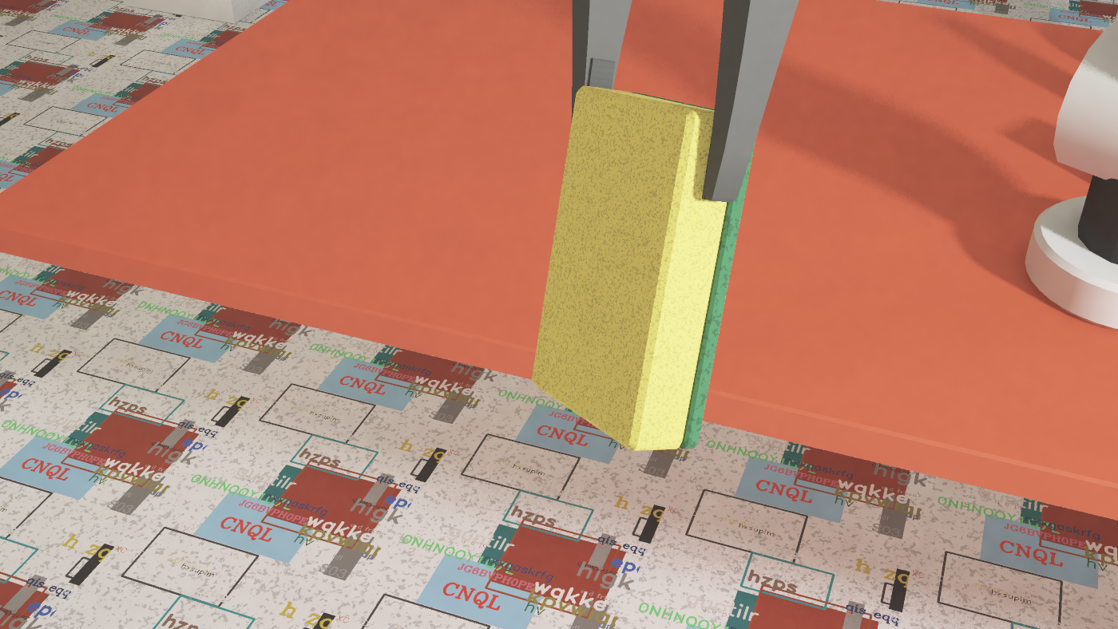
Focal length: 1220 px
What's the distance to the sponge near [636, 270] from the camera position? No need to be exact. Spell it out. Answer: forty centimetres
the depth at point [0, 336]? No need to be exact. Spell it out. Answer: one hundred ninety-nine centimetres
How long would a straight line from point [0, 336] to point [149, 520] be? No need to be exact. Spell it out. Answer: fifty-five centimetres
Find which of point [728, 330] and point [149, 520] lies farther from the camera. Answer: point [149, 520]
